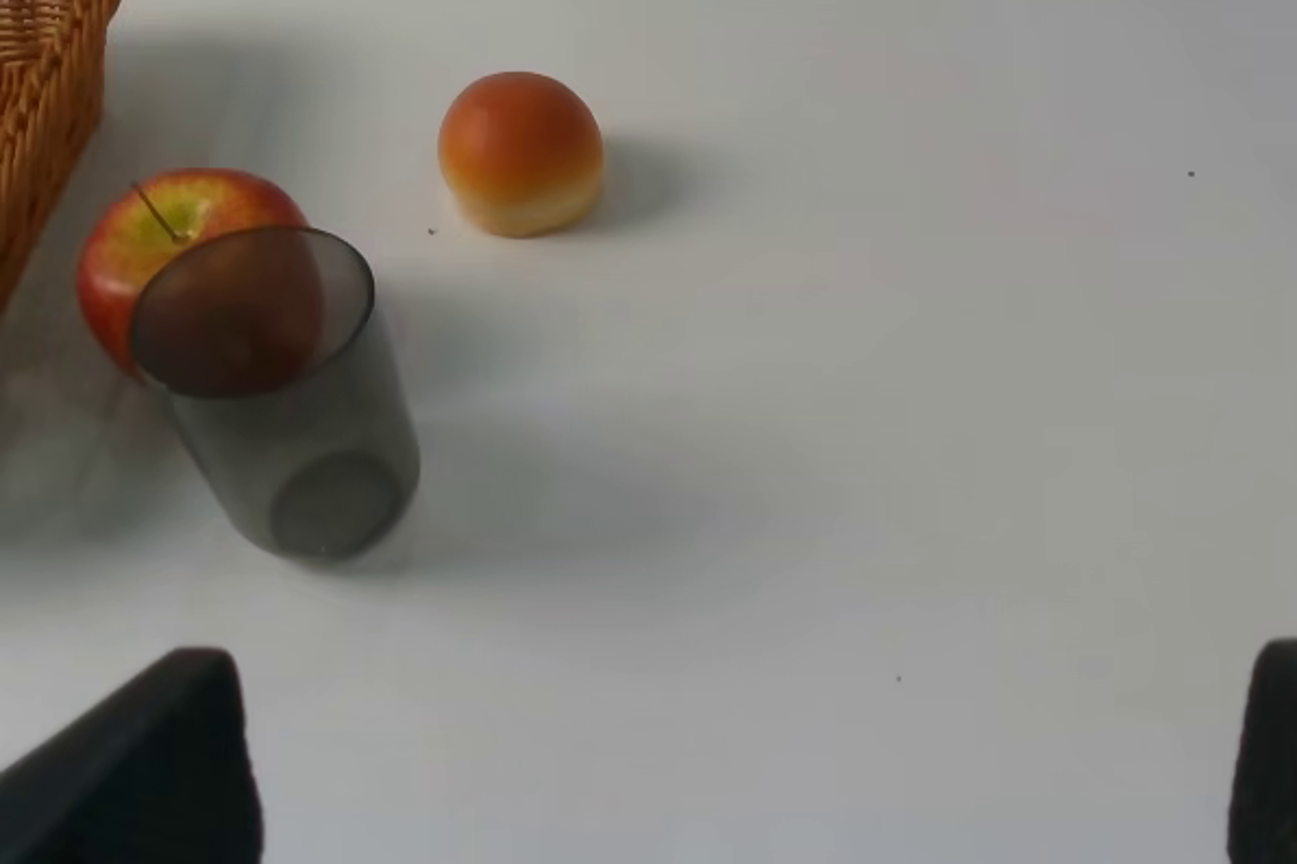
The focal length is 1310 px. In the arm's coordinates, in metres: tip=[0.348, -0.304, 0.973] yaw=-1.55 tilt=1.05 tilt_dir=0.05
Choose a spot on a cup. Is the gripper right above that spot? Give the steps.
Cup: at (294, 395)
Going straight down, the gripper lands: below the image
Offset right in the image ≈ -0.124 m
Offset up in the image ≈ 0.163 m
Image right, in the arm's axes = (cos(yaw), sin(yaw)) = (cos(-1.55), sin(-1.55)) = (0.021, -1.000)
Image up, in the arm's axes = (-sin(yaw), cos(yaw)) = (1.000, 0.021)
Move = offset right * image right + offset up * image up = -0.124 * (0.021, -1.000) + 0.163 * (1.000, 0.021) = (0.160, 0.127) m
Goal = tip + move = (0.348, -0.304) + (0.160, 0.127) = (0.508, -0.177) m
Length of the move = sqrt(0.160^2 + 0.127^2) = 0.204 m
Lined up (within 0.02 m)? 0.204 >= 0.02, so no
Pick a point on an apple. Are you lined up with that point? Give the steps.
Apple: at (173, 216)
Going straight down, the gripper lands: below the image
Offset right in the image ≈ -0.193 m
Offset up in the image ≈ 0.263 m
Image right, in the arm's axes = (cos(yaw), sin(yaw)) = (cos(-1.55), sin(-1.55)) = (0.021, -1.000)
Image up, in the arm's axes = (-sin(yaw), cos(yaw)) = (1.000, 0.021)
Move = offset right * image right + offset up * image up = -0.193 * (0.021, -1.000) + 0.263 * (1.000, 0.021) = (0.259, 0.199) m
Goal = tip + move = (0.348, -0.304) + (0.259, 0.199) = (0.607, -0.105) m
Length of the move = sqrt(0.259^2 + 0.199^2) = 0.327 m
Lined up (within 0.02 m)? 0.327 >= 0.02, so no
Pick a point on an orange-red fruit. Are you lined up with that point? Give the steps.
Orange-red fruit: at (519, 151)
Going straight down, the gripper lands: below the image
Offset right in the image ≈ -0.085 m
Offset up in the image ≈ 0.325 m
Image right, in the arm's axes = (cos(yaw), sin(yaw)) = (cos(-1.55), sin(-1.55)) = (0.021, -1.000)
Image up, in the arm's axes = (-sin(yaw), cos(yaw)) = (1.000, 0.021)
Move = offset right * image right + offset up * image up = -0.085 * (0.021, -1.000) + 0.325 * (1.000, 0.021) = (0.323, 0.092) m
Goal = tip + move = (0.348, -0.304) + (0.323, 0.092) = (0.671, -0.212) m
Length of the move = sqrt(0.323^2 + 0.092^2) = 0.336 m
Lined up (within 0.02 m)? 0.336 >= 0.02, so no
